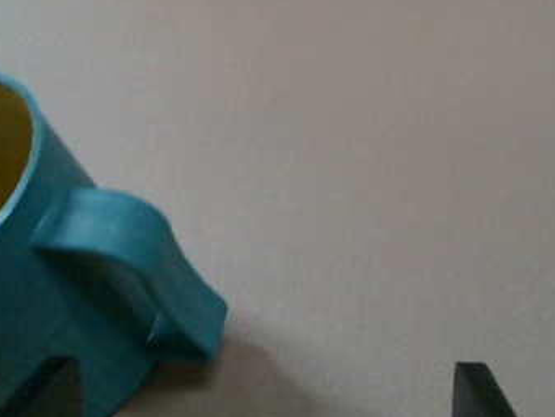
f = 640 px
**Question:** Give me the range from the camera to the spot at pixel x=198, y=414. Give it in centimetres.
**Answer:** 21.3

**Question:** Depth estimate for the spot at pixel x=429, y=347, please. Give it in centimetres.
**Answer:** 20.5

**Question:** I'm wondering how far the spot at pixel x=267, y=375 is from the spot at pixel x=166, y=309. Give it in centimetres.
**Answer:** 5.6

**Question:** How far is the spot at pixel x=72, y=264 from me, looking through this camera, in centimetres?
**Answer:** 16.6

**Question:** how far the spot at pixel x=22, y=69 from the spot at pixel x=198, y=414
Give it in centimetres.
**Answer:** 23.2

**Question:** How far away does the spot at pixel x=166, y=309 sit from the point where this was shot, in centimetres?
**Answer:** 17.4

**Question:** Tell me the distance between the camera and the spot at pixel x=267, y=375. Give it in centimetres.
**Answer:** 21.4

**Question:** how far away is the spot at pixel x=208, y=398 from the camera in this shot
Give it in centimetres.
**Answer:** 21.5

